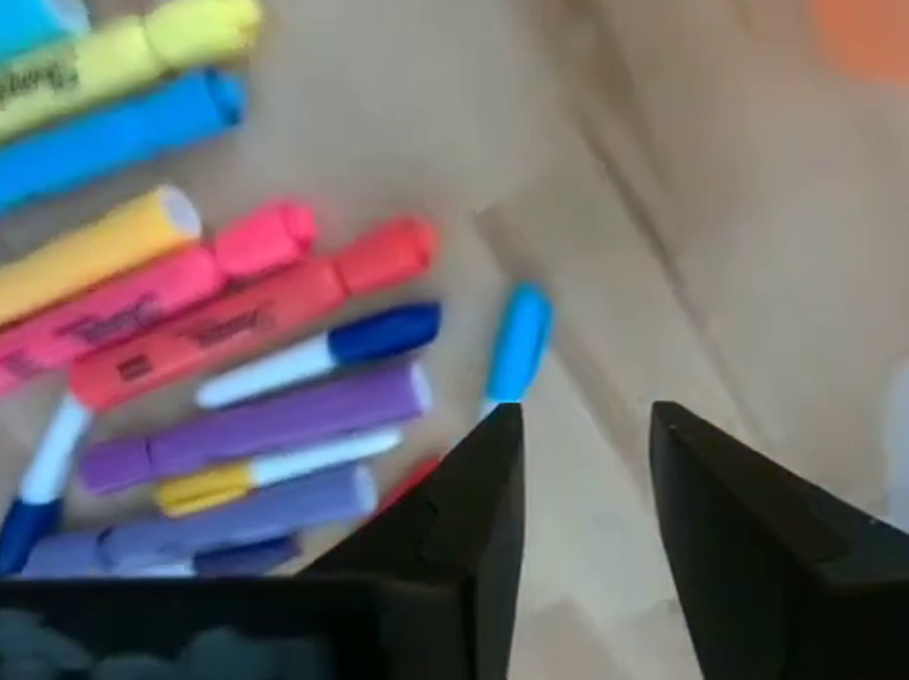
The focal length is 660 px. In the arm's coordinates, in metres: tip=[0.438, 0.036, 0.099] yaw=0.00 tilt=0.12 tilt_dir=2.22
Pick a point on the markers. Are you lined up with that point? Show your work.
Markers: at (197, 351)
Going straight down, the gripper lands at: (595, 300)
Offset right in the picture ≈ -0.120 m
Offset up in the picture ≈ -0.013 m
Picture right, in the arm's axes = (cos(yaw), sin(yaw)) = (cos(0.00), sin(0.00)) = (1.000, 0.000)
Picture up, in the arm's axes = (-sin(yaw), cos(yaw)) = (0.000, 1.000)
Move = offset right × picture right + offset up × picture up = -0.120 × (1.000, 0.000) + (-0.013) × (0.000, 1.000) = (-0.120, -0.013) m
Goal = tip + move = (0.438, 0.036) + (-0.120, -0.013) = (0.318, 0.023) m
Distance to move = √((-0.120)² + (-0.013)²) = 0.121 m
Lined up (within 0.02 m)? 0.121 ≥ 0.02, so no
